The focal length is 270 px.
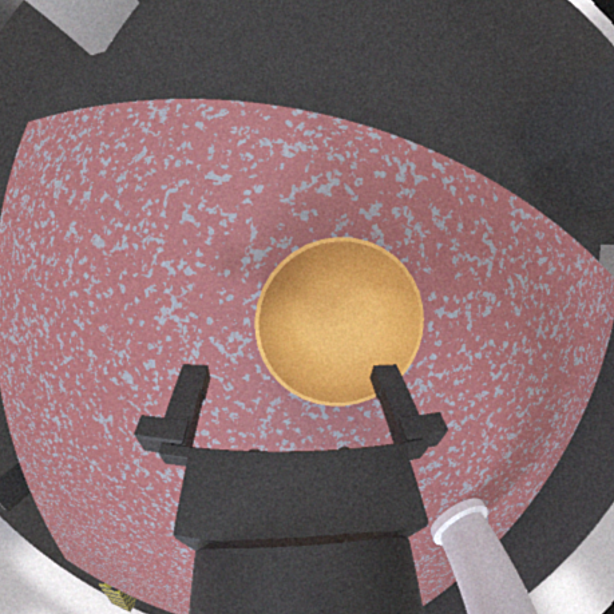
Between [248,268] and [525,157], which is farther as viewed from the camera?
[525,157]

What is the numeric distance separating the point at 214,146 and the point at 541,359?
1.400 feet

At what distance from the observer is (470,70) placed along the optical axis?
0.796 meters

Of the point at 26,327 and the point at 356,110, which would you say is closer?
the point at 26,327

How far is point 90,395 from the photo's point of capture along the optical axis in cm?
23.9

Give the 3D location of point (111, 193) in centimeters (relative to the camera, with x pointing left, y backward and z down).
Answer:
(19.5, -21.1, -11.8)

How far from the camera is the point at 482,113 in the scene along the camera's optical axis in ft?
2.726

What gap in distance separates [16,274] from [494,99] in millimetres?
1703

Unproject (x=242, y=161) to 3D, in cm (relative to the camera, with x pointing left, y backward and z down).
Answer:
(5.4, -21.3, -12.9)

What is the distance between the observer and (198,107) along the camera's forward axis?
7.98 inches

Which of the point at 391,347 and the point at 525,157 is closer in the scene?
the point at 391,347

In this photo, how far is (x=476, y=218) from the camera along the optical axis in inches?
8.84

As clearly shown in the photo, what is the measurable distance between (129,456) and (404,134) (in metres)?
1.184

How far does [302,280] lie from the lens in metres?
0.218

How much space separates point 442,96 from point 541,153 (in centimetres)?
49.6

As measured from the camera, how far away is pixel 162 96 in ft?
2.593

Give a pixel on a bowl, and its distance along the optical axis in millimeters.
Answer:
[337,320], 230 millimeters

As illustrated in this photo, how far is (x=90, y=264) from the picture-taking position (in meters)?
0.220
